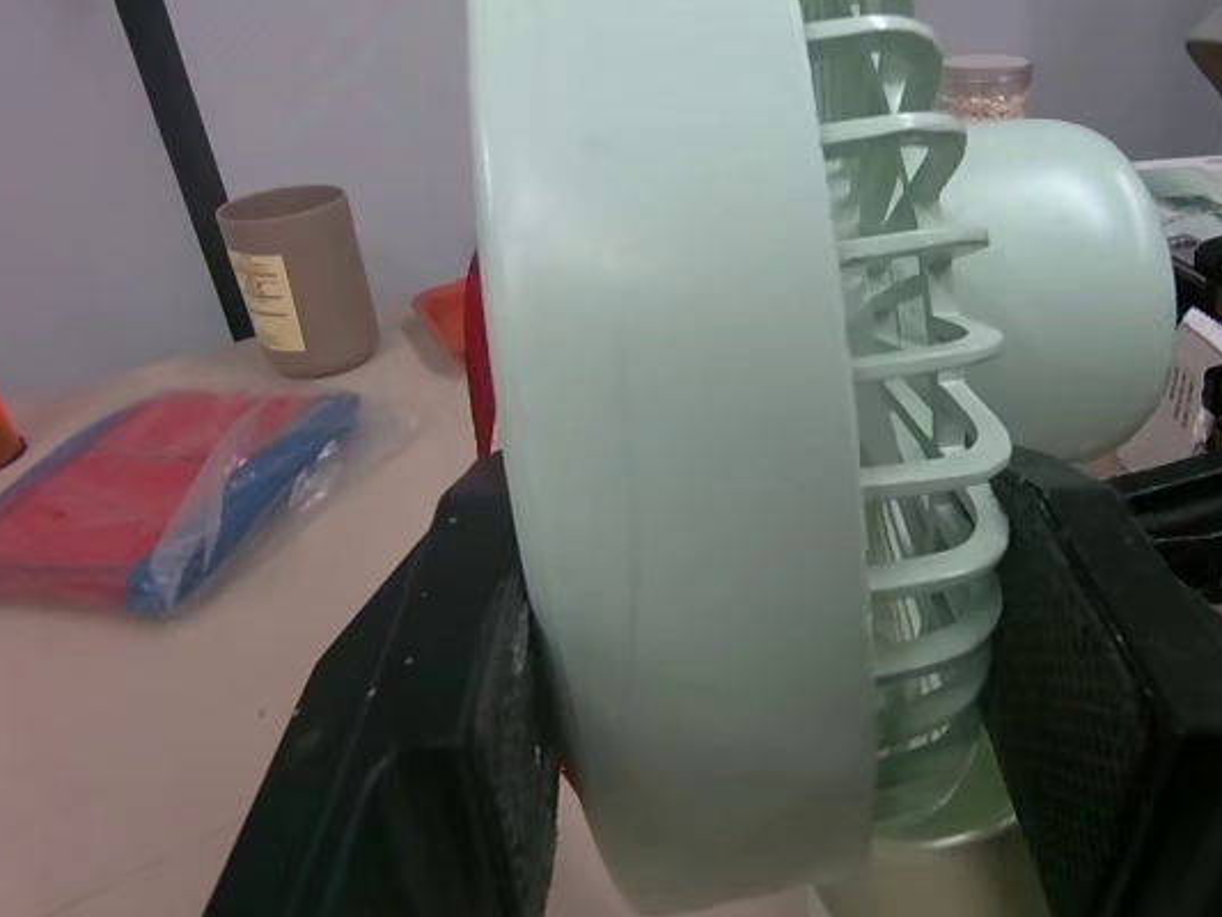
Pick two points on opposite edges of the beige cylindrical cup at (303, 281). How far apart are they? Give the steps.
Physical size ≈ 6.7 cm
Endpoints: (243, 297), (363, 267)
Size in pixels = sqrt((363 - 243)^2 + (297 - 267)^2) = 124 px
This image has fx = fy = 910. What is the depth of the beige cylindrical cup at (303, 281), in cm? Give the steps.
Distance from the camera = focal length * physical size / size in pixels = 910 * 6.7 / 124 = 49.2 cm
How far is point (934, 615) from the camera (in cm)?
7.4
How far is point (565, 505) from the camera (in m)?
0.063
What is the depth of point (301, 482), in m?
0.413
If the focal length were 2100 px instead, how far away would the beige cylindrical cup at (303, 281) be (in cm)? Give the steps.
Distance from the camera = focal length * physical size / size in pixels = 2100 * 6.7 / 124 = 113.5 cm
